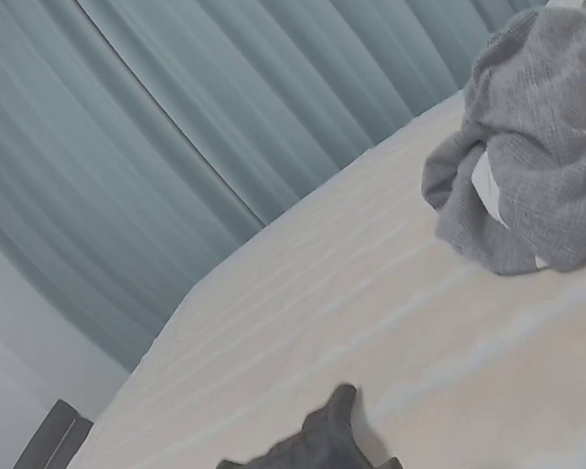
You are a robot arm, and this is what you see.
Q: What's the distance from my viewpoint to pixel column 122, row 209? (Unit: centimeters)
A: Approximately 170.5 centimeters.
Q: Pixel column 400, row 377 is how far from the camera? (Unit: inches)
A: Depth: 7.4 inches.
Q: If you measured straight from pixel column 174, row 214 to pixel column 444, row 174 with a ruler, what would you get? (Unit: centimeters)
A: It comes to 150.1 centimeters.
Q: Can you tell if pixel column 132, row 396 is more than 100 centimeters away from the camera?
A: Nope.
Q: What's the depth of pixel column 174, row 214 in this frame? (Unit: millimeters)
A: About 1647 millimeters.
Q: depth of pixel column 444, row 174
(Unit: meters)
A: 0.310 meters, roughly.
